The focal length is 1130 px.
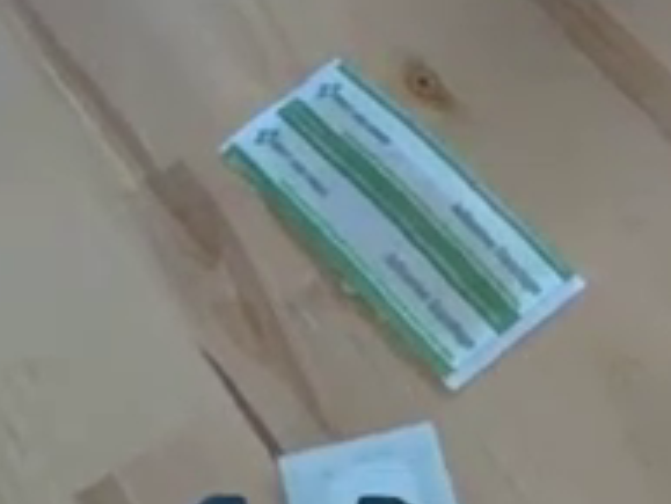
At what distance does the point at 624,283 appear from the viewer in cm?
26.2

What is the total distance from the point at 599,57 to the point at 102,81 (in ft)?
0.421

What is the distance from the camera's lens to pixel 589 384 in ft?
0.823

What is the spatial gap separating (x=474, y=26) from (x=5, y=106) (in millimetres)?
127

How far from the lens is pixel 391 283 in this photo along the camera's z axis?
10.55 inches

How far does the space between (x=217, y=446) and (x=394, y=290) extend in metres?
0.055

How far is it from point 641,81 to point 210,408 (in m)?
0.130

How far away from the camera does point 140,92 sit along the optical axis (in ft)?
0.995

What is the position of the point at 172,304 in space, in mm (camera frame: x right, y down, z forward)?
(-40, 13, 272)

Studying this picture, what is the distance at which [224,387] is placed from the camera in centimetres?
26.1

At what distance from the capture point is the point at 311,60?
0.988 feet

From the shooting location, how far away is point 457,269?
268 mm

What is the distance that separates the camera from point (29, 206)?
0.291m

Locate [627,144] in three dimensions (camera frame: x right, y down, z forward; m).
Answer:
(0.068, -0.025, 0.278)

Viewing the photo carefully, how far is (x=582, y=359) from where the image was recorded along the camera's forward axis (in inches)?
10.01

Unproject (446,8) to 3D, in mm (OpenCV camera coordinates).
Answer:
(27, -62, 304)
